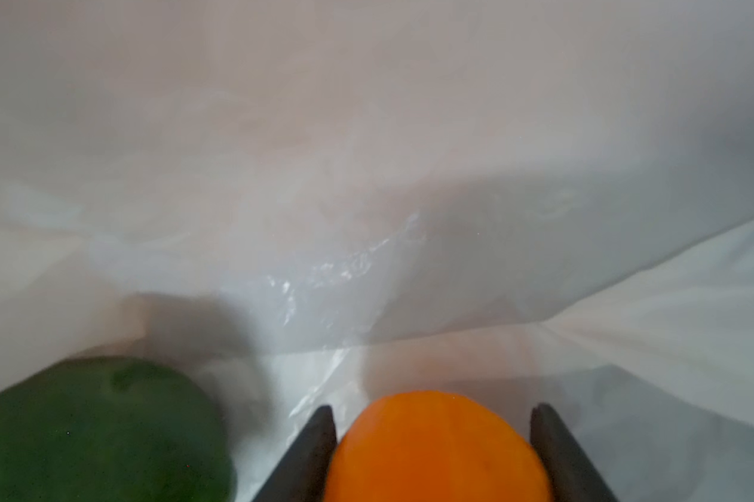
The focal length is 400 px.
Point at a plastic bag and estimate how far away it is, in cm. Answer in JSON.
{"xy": [295, 111], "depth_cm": 12.7}
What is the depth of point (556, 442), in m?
0.082
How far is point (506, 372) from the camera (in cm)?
10.8
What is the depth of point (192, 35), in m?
0.138
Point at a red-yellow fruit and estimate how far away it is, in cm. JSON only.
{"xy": [438, 495], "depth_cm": 6.9}
